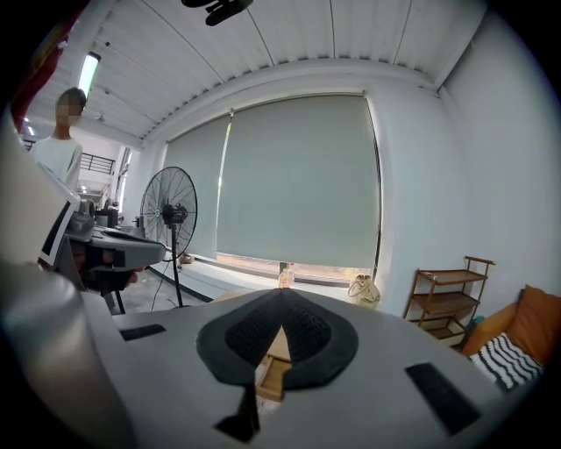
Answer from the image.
(1) How far is point <339, 222> from point <286, 242>?
A: 35 cm
B: 130 cm
C: 84 cm
D: 54 cm
Solution: D
(2) How long would a straight line from point <369, 264> to point <201, 251> be?
A: 683 cm
B: 199 cm
C: 107 cm
D: 369 cm
Solution: B
(3) Report the depth value at point <371, 250>.
A: 53 cm
B: 218 cm
C: 441 cm
D: 108 cm
Solution: D
(4) Distance of point <286, 242> from camera < 300 cm?
A: Yes
B: No
Solution: A
(5) From this vantage point, how far off is point <353, 286>?
A: 218 cm
B: 102 cm
Solution: B
